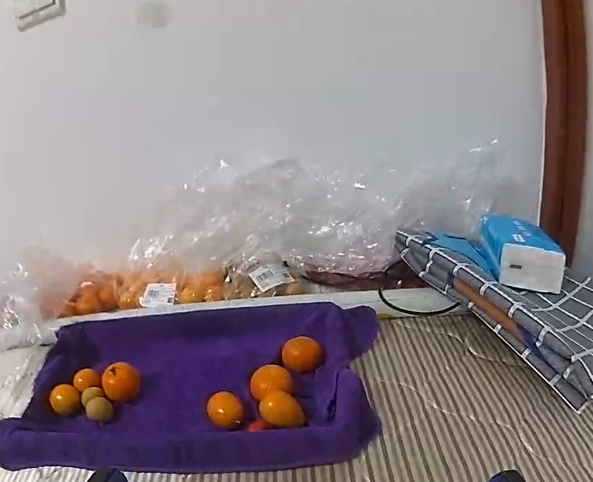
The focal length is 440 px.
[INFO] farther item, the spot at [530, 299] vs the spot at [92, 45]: the spot at [92, 45]
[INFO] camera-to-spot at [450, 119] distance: 635 mm
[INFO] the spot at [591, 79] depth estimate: 540 mm
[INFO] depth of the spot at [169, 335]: 507 mm
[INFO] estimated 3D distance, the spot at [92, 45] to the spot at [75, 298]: 390 mm
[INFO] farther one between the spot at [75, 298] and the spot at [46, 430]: the spot at [75, 298]
